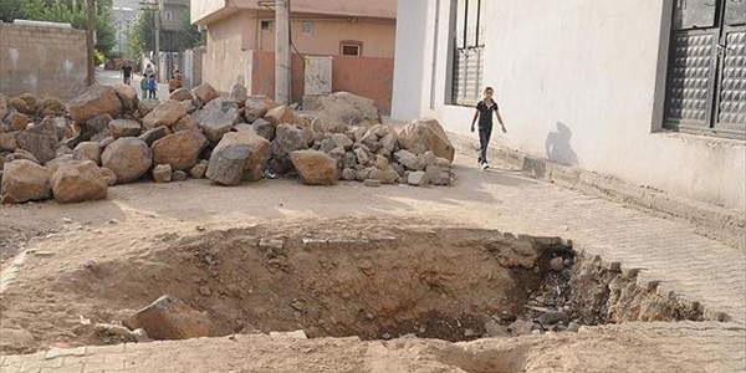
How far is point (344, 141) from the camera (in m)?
10.37
